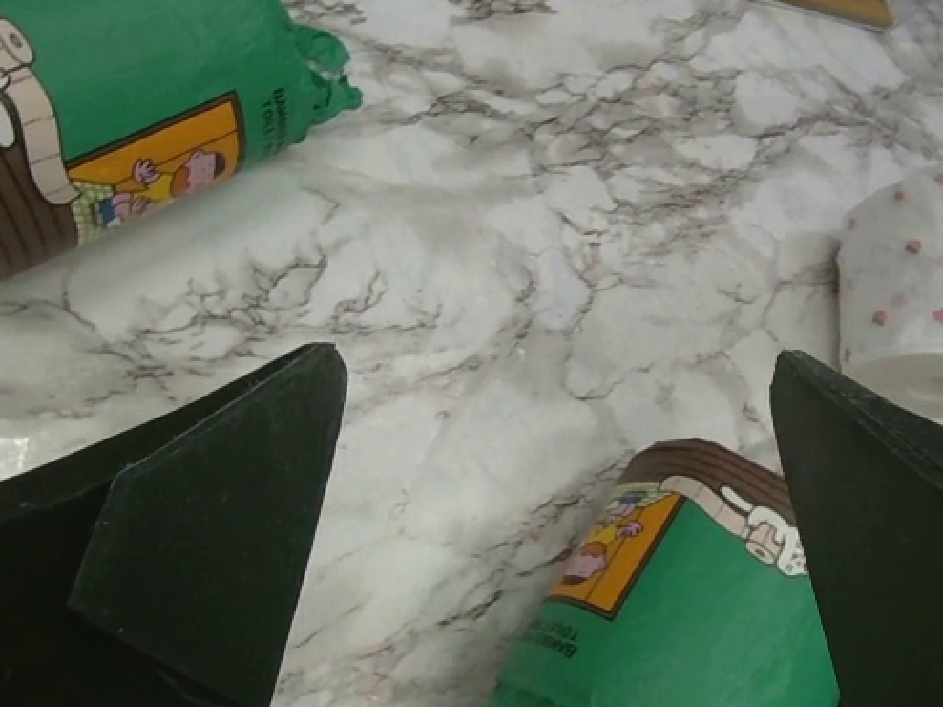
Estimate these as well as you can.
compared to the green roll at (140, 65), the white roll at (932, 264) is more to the right in this shot.
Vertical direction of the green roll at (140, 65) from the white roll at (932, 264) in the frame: up
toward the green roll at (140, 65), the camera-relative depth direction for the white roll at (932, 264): closer
